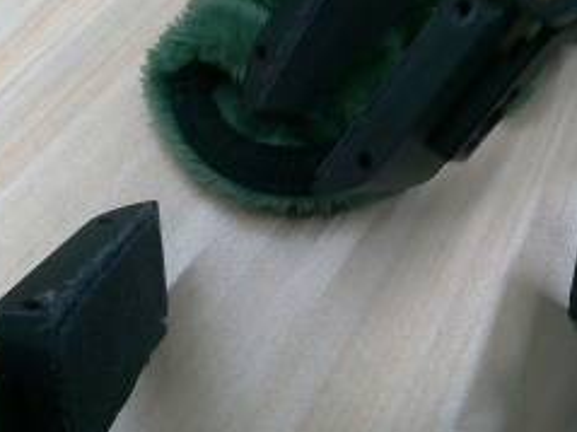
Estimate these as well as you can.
The range from the camera to the spot at pixel (498, 416) is 0.093 m.
Judging by eye, the spot at pixel (131, 421) is 0.097 m from the camera.
The distance between the lens and the spot at pixel (558, 8) is 0.066 m.
The distance of the spot at pixel (558, 8) from the spot at pixel (527, 119) is about 0.059 m.
From the lens, the spot at pixel (167, 109) is about 0.116 m away.
